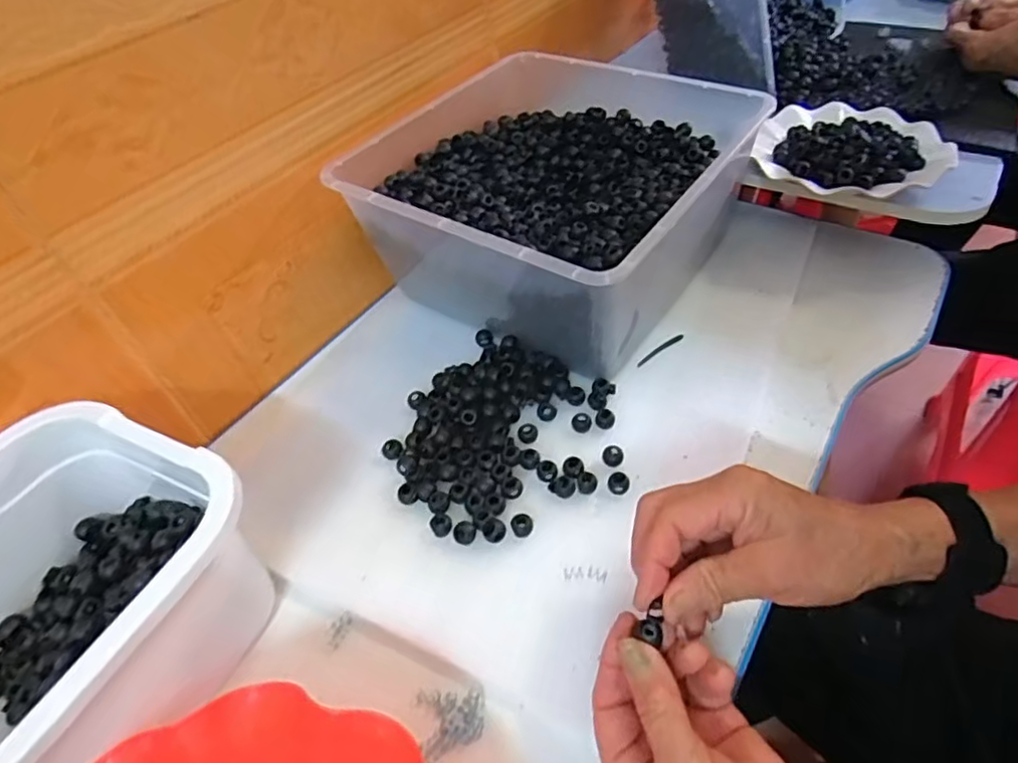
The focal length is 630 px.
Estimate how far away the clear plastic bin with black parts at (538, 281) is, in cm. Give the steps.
Edge pixels: (332, 163), (669, 311)
Physical span ≈ 35.4 cm
Span in the image = √((669 − 332)² + (311 − 163)²) = 368 px
Depth = focal length × physical span ÷ span in the image = 630 × 35.4 ÷ 368 = 60.6 cm
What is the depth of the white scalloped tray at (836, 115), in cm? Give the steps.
Edge pixels: (752, 147), (958, 153)
Physical span ≈ 20.1 cm
Span in the image = √((958 − 752)² + (153 − 147)²) = 206 px
Depth = focal length × physical span ÷ span in the image = 630 × 20.1 ÷ 206 = 61.5 cm
